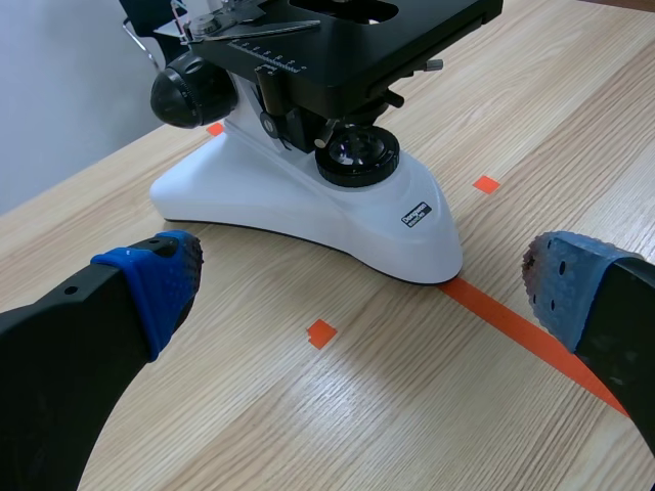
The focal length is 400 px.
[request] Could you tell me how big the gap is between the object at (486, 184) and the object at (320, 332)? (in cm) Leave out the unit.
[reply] 19.7
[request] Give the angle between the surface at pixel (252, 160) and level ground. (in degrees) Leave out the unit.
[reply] 14
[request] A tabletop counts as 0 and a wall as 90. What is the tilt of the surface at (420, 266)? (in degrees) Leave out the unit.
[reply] 71
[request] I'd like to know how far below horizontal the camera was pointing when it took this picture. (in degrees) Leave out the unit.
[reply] 49
